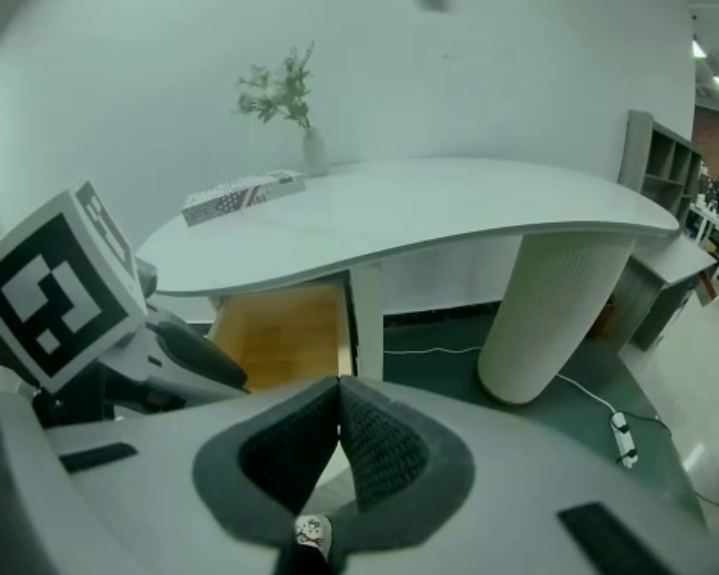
which of point <177, 154> and point <391, 459> does the camera see from farther away
=> point <177, 154>
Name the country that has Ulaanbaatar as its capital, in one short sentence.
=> Ulaanbaatar is the capital of Mongolia.
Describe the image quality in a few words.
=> Slightly hazy, with wide-angle distortion
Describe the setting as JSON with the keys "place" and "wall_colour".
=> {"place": "indoor room", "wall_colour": "white"}
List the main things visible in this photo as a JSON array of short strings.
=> ["white curved table", "vase with flowers", "patterned box", "open drawer", "fluted column leg", "power strip", "grey shelf unit", "black-and-white square marker", "gripper fingers", "shoe"]
How much more remote from the camera is point <428, 137> than the drawer seen at <285, 328>? [millimetres] Roughly is fine.
=> 174mm
